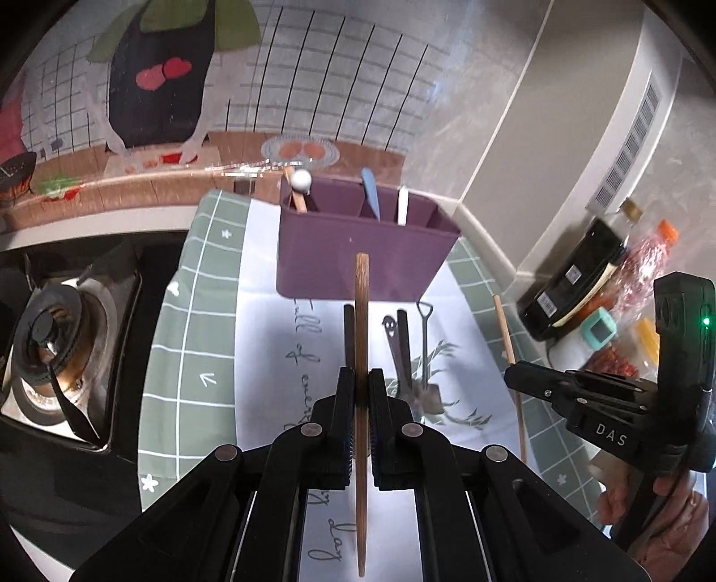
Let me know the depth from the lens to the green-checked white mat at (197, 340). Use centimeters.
22.2 cm
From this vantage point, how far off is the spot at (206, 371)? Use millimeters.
209 mm
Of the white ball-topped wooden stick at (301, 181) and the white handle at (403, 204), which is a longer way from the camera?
The white handle
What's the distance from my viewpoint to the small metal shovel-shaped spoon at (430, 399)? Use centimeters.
26.1 cm
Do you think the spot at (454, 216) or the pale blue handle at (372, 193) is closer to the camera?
The pale blue handle at (372, 193)
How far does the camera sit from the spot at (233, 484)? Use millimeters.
57 mm
